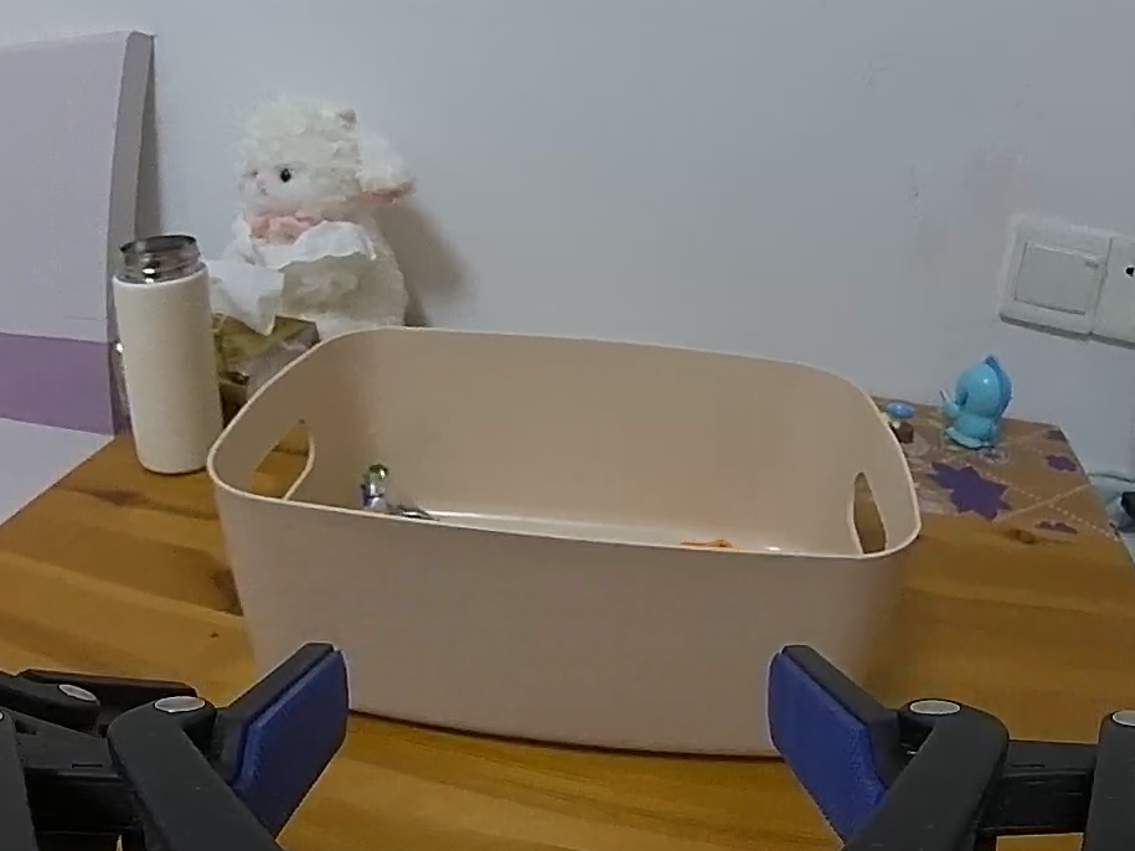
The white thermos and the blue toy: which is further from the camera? the blue toy
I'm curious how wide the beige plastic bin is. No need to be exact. 0.27 m
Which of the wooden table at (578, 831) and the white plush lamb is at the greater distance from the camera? the white plush lamb
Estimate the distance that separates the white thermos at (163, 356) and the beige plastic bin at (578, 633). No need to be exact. 0.36 m
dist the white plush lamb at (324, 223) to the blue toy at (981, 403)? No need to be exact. 0.54 m
